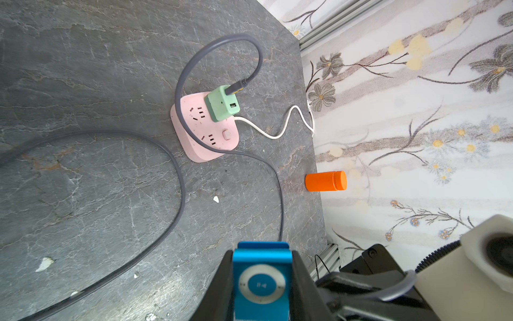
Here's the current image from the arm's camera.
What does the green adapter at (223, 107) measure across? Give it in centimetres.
Roughly 4.9 centimetres.
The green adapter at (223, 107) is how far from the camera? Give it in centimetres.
It's 26.3 centimetres away.
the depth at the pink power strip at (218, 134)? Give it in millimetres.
Roughly 296 millimetres from the viewpoint.
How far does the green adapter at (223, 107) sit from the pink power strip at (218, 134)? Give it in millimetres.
Around 49 millimetres.
